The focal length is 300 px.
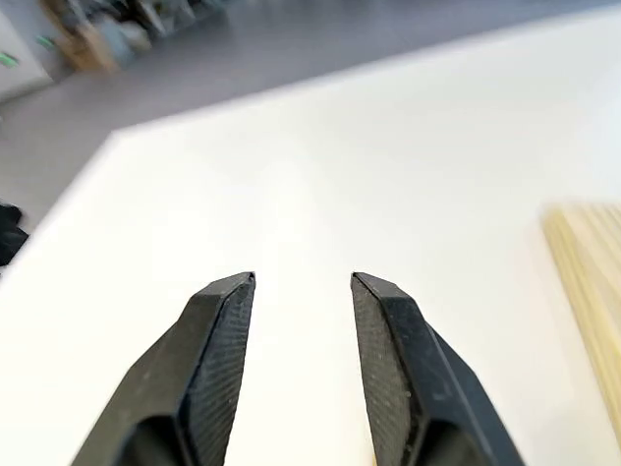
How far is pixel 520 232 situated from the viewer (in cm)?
19.1

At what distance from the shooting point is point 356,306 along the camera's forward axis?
8.4cm

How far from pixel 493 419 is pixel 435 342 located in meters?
0.014

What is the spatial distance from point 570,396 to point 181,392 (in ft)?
0.541

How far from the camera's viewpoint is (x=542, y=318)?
6.05 inches

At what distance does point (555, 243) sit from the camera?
0.589 feet

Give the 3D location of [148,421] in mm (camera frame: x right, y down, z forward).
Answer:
(-26, 30, 45)

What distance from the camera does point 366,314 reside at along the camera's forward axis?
7.3 cm

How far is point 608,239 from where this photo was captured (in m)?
0.167

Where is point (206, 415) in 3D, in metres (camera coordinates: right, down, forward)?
(-0.019, 0.034, 0.053)

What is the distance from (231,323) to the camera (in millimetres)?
68

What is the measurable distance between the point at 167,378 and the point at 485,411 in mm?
53

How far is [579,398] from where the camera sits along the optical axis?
0.414ft

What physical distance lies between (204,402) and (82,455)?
0.019 metres

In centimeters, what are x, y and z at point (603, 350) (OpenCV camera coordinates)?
(13.6, 5.4, 13.4)

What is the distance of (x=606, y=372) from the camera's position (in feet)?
0.422
